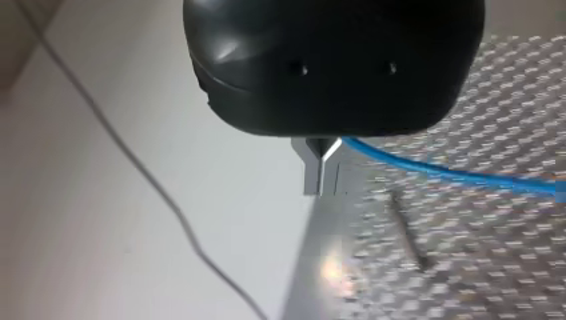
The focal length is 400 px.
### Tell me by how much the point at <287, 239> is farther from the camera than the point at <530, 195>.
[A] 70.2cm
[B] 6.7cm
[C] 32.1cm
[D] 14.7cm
[B]

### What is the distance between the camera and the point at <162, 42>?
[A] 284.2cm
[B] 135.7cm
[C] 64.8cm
[C]

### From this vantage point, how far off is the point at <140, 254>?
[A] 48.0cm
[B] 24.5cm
[A]

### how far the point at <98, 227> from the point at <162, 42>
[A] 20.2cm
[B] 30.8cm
[B]

